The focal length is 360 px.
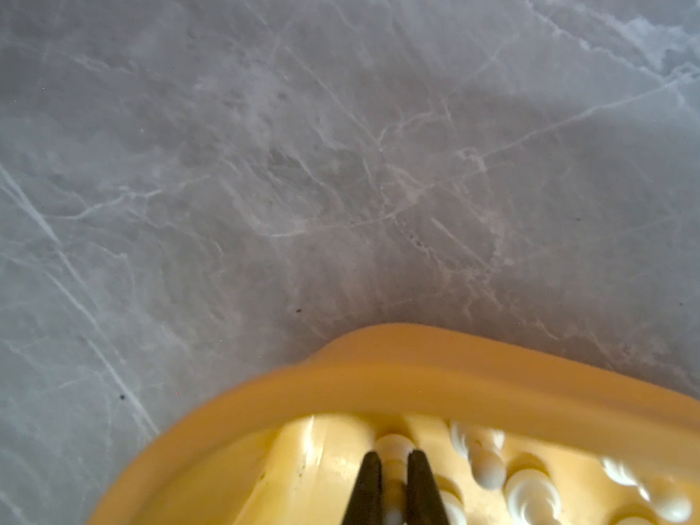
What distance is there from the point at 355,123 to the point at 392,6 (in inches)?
1.23

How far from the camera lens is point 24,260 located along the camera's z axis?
13.3 centimetres

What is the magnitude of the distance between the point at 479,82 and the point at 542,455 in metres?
0.104

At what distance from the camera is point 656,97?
0.289ft

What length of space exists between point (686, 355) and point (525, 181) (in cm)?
6.7

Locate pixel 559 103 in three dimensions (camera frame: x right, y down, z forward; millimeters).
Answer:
(59, -42, 93)

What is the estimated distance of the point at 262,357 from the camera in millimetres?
119

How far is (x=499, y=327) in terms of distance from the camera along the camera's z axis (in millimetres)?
102

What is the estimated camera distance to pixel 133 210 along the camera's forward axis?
0.405 ft

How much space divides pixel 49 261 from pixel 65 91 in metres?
0.051

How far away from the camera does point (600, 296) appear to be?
0.095 metres

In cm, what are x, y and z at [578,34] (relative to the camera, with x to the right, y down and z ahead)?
(6.3, -5.8, 9.1)

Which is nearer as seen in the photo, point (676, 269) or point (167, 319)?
point (676, 269)

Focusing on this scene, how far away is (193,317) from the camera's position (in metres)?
0.123

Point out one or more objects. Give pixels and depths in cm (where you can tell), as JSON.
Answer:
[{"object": "small white plastic chessman", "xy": [392, 512], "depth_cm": 8.5}, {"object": "shallow yellow rounded-rectangle plastic tray", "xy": [448, 376]}]

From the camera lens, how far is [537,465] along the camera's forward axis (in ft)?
0.325

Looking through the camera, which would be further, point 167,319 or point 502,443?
point 167,319
